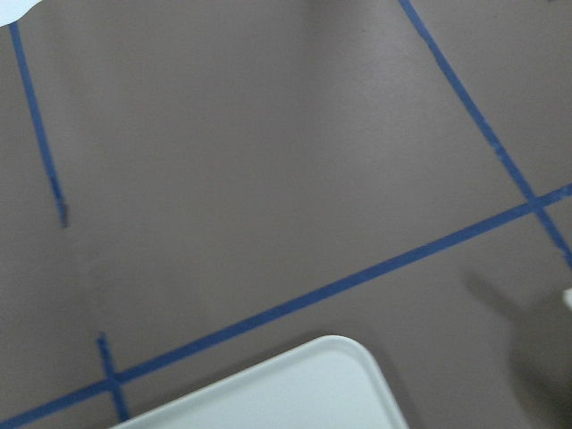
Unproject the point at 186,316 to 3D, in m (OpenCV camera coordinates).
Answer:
(-0.086, 0.086, 0.356)

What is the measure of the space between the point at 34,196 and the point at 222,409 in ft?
0.875

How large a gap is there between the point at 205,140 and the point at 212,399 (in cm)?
23.0

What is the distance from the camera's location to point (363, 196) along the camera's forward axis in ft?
1.224

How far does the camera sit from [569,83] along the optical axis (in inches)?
15.22

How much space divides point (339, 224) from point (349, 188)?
36 mm

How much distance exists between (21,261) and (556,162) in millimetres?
491

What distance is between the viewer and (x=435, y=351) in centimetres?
33.3

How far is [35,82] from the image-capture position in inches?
17.09

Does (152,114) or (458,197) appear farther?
(152,114)

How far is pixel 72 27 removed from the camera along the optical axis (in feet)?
1.473

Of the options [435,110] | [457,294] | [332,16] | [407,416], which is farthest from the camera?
[332,16]

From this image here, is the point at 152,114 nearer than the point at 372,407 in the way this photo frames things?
No

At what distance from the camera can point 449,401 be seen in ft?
1.060

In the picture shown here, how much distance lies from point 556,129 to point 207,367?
0.373m

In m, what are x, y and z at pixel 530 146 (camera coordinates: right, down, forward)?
(0.220, -0.064, 0.373)

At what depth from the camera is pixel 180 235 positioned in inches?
14.81

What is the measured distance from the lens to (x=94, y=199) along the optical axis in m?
0.392

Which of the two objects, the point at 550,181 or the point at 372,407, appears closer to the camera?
the point at 372,407

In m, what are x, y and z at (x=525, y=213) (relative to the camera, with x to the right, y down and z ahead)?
(0.206, -0.003, 0.358)

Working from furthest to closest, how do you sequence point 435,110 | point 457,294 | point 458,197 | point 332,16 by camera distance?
point 332,16 > point 435,110 > point 458,197 > point 457,294

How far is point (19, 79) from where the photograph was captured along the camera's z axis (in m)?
0.437

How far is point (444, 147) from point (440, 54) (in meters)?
0.099
